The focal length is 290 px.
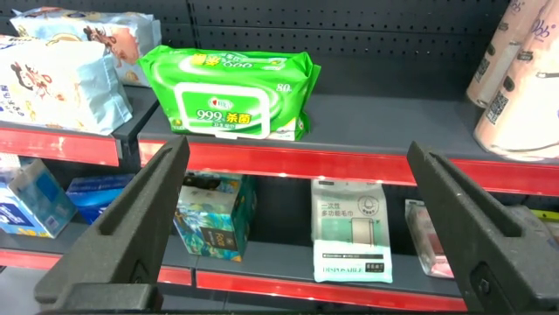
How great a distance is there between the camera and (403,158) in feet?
1.228

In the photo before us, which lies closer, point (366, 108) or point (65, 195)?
point (366, 108)

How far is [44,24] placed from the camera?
1.441ft

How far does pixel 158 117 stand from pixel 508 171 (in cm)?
47.5

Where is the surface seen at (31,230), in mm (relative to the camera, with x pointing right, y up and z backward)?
(-601, -165, -697)

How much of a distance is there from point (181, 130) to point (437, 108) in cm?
38.7

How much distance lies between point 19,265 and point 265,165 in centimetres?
73.5

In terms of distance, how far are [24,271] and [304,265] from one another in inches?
30.57

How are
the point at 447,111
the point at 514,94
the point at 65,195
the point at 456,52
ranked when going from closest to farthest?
the point at 514,94 → the point at 447,111 → the point at 456,52 → the point at 65,195

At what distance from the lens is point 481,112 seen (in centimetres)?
44.7

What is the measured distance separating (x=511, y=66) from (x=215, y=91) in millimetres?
345

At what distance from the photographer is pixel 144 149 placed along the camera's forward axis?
39.6cm

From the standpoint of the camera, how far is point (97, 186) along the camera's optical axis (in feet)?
2.153

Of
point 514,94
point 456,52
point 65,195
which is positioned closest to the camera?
point 514,94

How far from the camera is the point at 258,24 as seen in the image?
561mm

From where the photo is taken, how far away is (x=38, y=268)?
0.698 m

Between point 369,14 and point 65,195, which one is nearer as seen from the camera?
point 369,14

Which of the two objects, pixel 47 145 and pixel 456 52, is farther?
pixel 456 52

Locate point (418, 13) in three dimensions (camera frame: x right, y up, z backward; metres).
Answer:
(0.249, 0.267, -0.523)

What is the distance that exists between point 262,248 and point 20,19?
604mm

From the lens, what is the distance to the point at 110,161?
400 mm

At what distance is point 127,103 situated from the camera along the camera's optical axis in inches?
16.33

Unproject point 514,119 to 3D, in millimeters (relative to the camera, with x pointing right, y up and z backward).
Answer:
(275, 50, -342)
